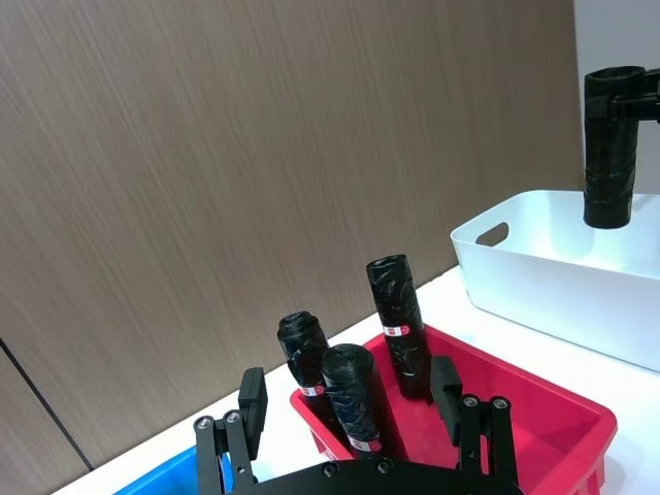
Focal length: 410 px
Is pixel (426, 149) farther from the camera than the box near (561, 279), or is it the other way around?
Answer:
pixel (426, 149)
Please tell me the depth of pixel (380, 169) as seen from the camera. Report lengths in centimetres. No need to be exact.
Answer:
63cm
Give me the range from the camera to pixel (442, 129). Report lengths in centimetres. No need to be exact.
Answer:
67cm
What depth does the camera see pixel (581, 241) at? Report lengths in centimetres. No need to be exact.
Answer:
61cm
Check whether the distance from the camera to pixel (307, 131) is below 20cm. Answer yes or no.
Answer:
no
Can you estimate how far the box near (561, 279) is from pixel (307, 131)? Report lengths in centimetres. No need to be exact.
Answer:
37cm
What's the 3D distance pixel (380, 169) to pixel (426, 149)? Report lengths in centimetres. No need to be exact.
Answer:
9cm
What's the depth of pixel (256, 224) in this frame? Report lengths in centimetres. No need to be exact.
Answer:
56cm
